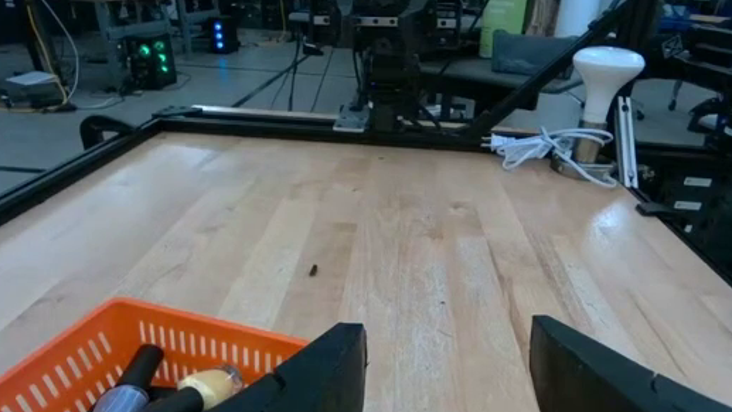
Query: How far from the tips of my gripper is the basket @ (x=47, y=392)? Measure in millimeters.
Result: 239
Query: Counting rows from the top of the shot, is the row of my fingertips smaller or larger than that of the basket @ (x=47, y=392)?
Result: smaller
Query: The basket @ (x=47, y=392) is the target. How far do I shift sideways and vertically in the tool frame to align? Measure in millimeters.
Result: left: 196 / down: 94
